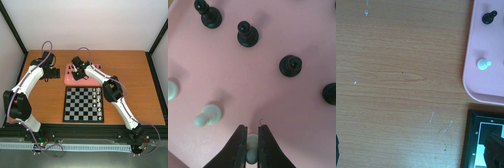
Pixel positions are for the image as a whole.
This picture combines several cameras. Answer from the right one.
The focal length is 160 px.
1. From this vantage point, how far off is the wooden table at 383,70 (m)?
0.238 m.
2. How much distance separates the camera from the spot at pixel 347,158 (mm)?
240 mm.
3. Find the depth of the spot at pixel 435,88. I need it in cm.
24.2 cm.
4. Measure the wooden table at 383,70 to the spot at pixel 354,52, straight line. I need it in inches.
2.0 in.
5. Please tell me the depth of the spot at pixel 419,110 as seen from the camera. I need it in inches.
9.5 in.
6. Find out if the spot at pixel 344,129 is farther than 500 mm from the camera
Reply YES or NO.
NO.
